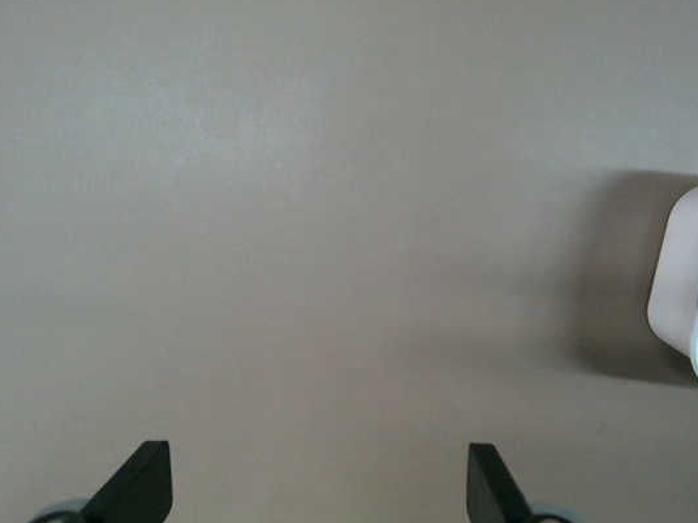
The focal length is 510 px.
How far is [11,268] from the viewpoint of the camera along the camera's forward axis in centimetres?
64.1

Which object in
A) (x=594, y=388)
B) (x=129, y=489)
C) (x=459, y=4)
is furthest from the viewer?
(x=594, y=388)

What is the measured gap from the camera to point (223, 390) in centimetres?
65.3

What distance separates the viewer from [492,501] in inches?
4.63

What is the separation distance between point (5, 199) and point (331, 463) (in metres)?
0.534

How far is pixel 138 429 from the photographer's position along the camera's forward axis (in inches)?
26.18

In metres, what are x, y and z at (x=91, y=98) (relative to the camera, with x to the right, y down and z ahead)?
(-0.309, -0.196, 0.609)

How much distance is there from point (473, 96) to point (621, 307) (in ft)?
1.041

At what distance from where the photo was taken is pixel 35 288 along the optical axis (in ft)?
2.110

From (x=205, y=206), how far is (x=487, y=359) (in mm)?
402

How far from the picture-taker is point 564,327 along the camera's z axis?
627 millimetres

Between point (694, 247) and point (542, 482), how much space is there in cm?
35.1

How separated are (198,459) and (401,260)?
38.1 centimetres

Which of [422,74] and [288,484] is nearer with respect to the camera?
[422,74]

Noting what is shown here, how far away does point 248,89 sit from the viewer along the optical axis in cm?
60.2

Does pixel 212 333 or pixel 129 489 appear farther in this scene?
pixel 212 333

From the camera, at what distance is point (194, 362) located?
2.131 feet

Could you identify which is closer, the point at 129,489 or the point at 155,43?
the point at 129,489

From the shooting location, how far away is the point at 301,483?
667mm

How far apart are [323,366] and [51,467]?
405 mm

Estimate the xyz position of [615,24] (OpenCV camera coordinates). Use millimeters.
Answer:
(303, -270, 578)

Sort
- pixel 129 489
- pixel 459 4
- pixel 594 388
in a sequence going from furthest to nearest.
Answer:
pixel 594 388 → pixel 459 4 → pixel 129 489

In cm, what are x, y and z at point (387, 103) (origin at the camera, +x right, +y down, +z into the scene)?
(4.5, -18.5, 59.9)
